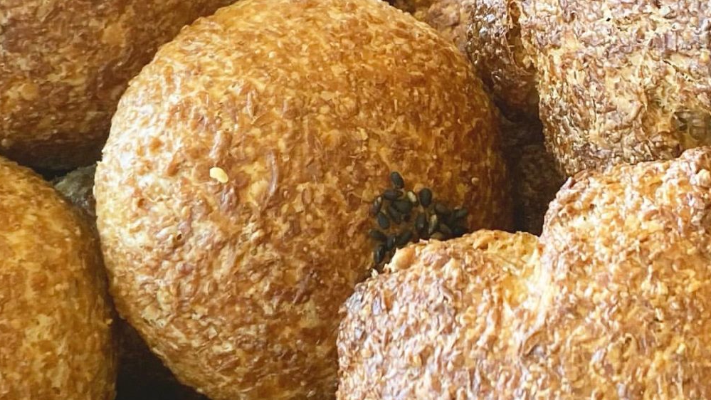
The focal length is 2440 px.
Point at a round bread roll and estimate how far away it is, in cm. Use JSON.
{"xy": [285, 185], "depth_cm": 47.4}
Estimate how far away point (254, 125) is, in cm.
47.5
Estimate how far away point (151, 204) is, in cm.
47.6
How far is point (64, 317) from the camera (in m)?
0.486
